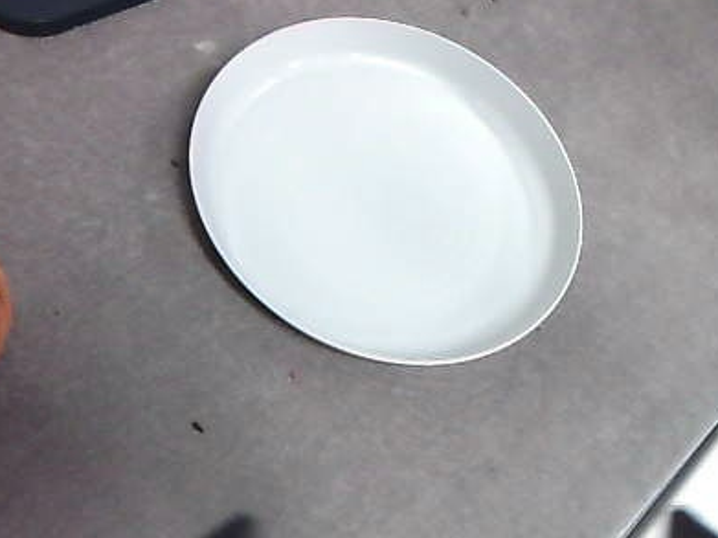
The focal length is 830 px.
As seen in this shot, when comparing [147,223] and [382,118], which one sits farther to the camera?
[382,118]

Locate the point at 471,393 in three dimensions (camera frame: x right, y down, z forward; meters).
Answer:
(0.050, 0.056, 0.369)

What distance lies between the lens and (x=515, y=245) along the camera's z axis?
0.408 metres

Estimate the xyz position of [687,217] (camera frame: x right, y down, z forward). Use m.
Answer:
(0.182, -0.029, 0.450)

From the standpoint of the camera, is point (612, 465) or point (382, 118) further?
point (382, 118)

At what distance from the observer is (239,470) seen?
33.0cm

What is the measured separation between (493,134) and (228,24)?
0.141 m

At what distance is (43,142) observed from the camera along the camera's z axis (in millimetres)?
378

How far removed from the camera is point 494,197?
41.8 centimetres

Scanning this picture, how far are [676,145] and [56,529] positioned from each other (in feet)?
1.226

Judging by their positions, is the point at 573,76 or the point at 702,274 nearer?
the point at 702,274

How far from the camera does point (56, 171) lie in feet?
1.225

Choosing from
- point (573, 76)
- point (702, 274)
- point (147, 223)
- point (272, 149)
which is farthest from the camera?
point (573, 76)

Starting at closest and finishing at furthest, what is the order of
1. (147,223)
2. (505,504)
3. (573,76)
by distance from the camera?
(505,504) < (147,223) < (573,76)

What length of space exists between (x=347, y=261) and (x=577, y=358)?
119mm

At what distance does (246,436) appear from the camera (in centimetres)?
33.7

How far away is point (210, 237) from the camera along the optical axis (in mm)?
376

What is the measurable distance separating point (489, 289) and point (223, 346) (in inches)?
4.96

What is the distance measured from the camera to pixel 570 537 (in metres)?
0.347

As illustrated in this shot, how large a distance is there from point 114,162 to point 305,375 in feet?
0.408

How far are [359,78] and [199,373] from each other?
0.573 ft

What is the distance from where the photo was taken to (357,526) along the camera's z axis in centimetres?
33.0

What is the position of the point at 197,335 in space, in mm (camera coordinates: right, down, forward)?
(-66, 28, 353)
